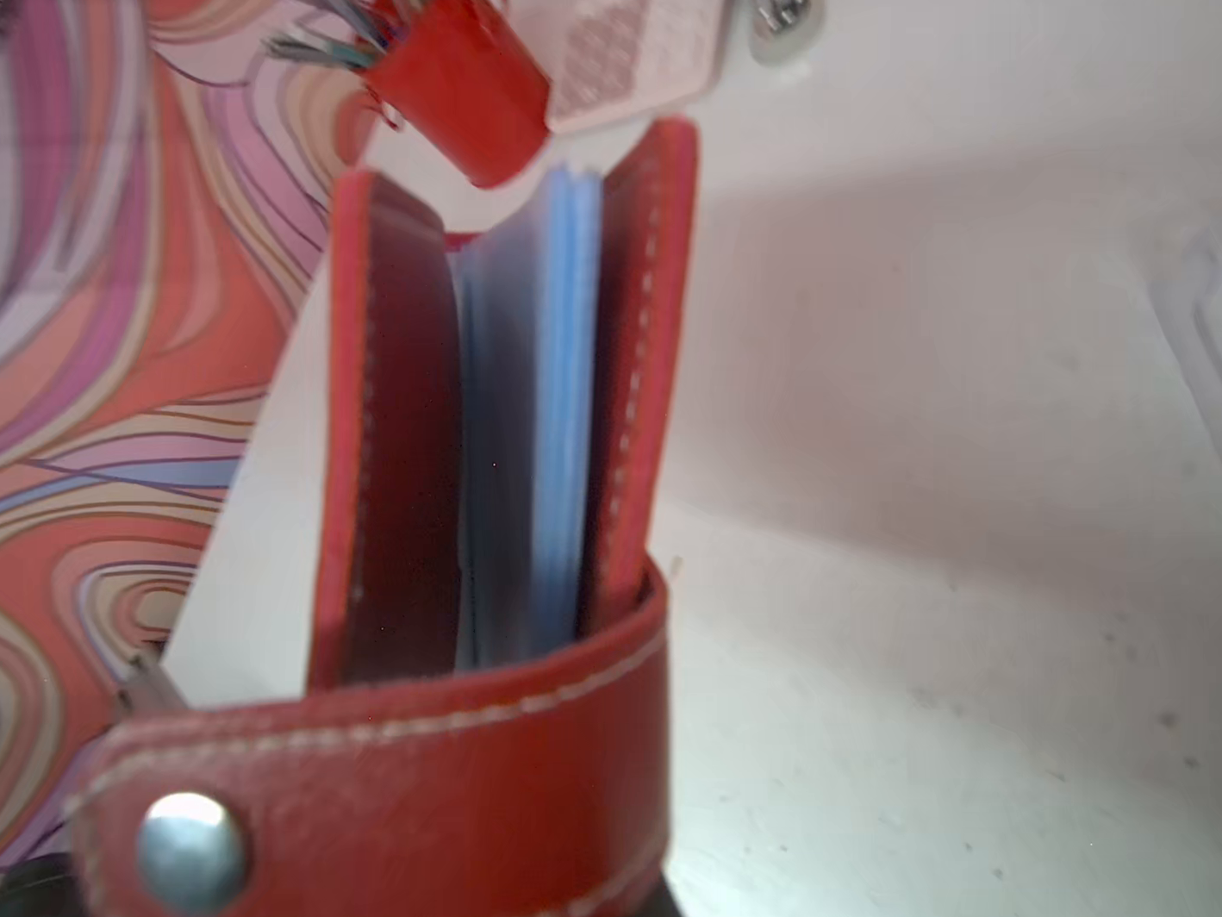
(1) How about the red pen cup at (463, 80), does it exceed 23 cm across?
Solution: no
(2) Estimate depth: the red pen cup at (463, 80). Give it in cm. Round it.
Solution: It's roughly 37 cm from the lens.
